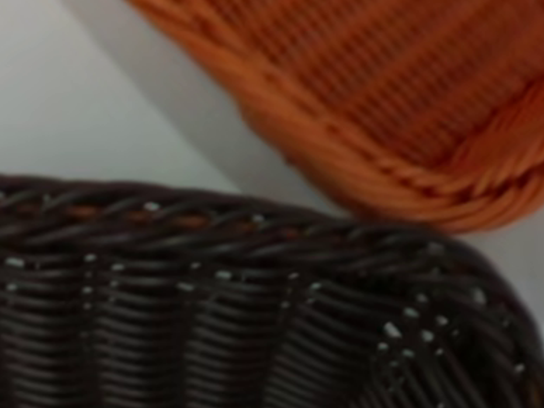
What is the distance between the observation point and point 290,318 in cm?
22.7

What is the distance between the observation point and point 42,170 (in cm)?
28.9

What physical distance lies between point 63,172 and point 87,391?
0.265ft

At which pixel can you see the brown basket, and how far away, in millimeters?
(232, 372), 241 millimeters

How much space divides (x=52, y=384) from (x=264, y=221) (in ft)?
0.264

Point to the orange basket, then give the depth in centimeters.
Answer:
(446, 20), 32.8 centimeters

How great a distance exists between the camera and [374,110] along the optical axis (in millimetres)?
309

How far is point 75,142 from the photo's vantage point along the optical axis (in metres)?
0.294

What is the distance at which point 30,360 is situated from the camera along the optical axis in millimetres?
231

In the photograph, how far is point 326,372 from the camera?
0.237m

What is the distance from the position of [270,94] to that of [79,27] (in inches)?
4.88

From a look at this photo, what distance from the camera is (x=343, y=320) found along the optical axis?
0.737 ft

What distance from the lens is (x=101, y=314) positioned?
0.724ft

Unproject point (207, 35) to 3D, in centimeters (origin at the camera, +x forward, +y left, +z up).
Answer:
(22.1, 1.7, 4.3)

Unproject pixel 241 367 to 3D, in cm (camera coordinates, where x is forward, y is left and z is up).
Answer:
(24.0, 0.8, -4.6)

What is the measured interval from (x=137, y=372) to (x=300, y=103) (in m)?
0.086

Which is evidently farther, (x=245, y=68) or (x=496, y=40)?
(x=496, y=40)

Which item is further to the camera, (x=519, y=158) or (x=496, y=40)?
(x=496, y=40)
